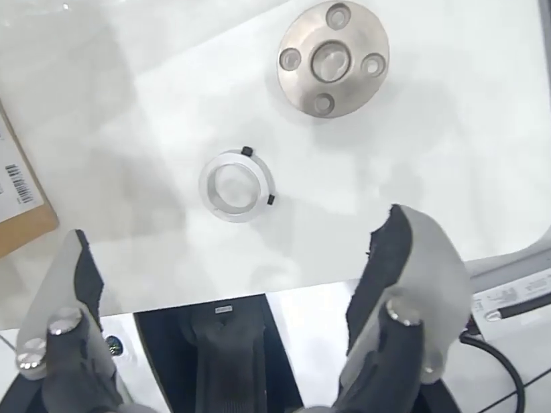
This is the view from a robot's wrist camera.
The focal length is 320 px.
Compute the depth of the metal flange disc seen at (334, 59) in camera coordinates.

0.163 m.

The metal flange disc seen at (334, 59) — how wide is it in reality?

0.057 m.

